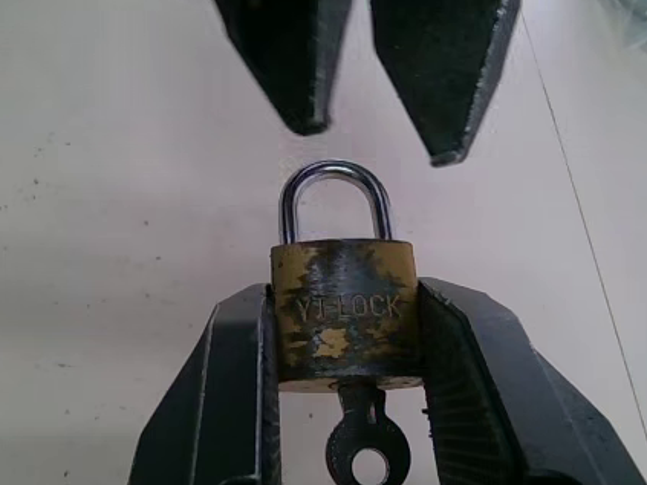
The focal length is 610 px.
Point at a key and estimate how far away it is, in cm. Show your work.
Position in the image: (366, 449)
Edges: (328, 442), (407, 442)
Size in the image = 407 − 328 = 79 px
Actual size ≈ 1.2 cm
Distance from the camera = focal length × actual size / size in the image = 610 × 1.2 / 79 = 9.3 cm
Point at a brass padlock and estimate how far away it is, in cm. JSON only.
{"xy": [347, 314], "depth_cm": 9.2}
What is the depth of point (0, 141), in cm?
14.9
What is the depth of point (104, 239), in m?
0.153
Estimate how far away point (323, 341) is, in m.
0.091
